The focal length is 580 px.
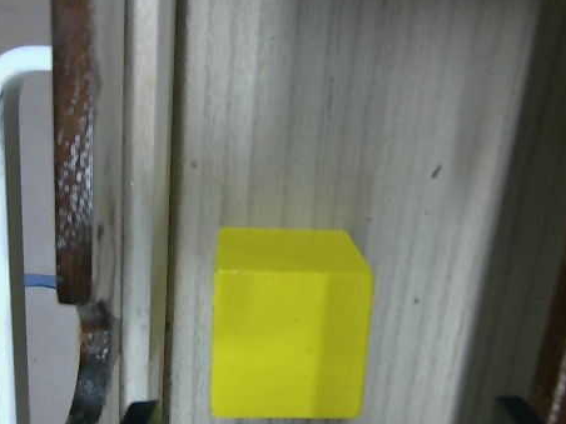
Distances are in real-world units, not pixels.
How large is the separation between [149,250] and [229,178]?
1.86 inches

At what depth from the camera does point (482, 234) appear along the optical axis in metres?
0.228

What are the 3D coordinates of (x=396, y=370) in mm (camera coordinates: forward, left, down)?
(242, -47, 66)

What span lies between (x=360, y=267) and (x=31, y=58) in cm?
11.6

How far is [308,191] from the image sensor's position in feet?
0.716

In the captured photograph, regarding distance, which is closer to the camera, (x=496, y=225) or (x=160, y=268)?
(x=160, y=268)

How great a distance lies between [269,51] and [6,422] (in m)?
0.158

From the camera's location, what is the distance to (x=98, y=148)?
0.142m

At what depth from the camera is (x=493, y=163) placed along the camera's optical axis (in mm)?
221

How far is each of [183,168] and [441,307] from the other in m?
0.117

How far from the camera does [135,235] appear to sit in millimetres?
176

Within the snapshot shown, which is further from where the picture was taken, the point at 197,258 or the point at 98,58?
the point at 197,258

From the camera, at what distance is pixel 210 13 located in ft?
0.648

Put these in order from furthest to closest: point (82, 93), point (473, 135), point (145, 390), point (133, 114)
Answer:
point (473, 135) → point (145, 390) → point (133, 114) → point (82, 93)

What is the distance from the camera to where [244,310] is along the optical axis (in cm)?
17.6

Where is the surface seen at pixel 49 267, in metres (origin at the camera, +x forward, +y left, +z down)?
(0.345, 0.139, 0.033)

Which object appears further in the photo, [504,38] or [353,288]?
[504,38]

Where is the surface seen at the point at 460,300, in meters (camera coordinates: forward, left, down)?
(0.235, -0.071, 0.036)

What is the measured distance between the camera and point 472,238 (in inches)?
8.99

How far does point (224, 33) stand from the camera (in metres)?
0.200

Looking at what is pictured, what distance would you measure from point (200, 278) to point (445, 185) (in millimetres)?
100

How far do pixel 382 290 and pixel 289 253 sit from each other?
0.182 ft

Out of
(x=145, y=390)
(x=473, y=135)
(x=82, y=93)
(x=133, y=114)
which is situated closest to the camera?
(x=82, y=93)
